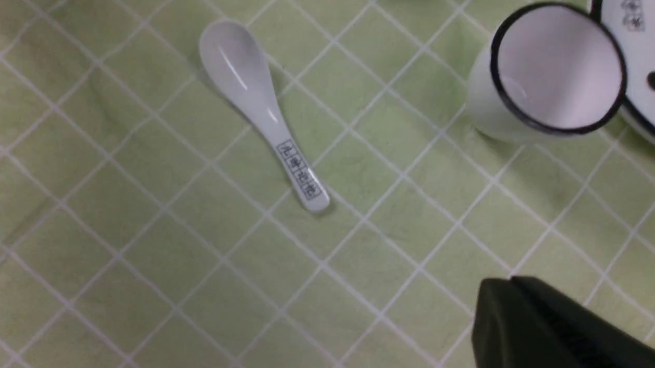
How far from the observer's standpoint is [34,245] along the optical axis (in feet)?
0.972

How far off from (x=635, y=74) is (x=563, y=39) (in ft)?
0.339

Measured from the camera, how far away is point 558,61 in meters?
0.270

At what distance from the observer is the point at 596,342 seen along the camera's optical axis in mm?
84

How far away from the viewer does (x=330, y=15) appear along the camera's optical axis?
332 mm

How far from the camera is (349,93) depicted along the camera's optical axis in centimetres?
32.3

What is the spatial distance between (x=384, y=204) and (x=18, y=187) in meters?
0.232

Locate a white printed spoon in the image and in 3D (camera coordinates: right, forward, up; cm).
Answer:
(265, 111), at (-3.9, 30.3, 4.7)

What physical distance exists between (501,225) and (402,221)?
6.5 centimetres

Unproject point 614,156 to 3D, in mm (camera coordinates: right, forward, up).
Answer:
(196, 321, 19)

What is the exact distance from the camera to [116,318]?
0.289 metres

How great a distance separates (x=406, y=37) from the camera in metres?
0.331

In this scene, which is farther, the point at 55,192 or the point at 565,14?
the point at 55,192

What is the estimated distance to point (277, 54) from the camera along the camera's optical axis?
0.326 meters

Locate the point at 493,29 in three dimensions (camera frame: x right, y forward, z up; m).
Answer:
(0.117, 0.334, 0.109)

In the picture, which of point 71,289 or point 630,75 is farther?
point 630,75

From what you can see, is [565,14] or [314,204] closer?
[565,14]

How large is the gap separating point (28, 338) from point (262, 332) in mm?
138
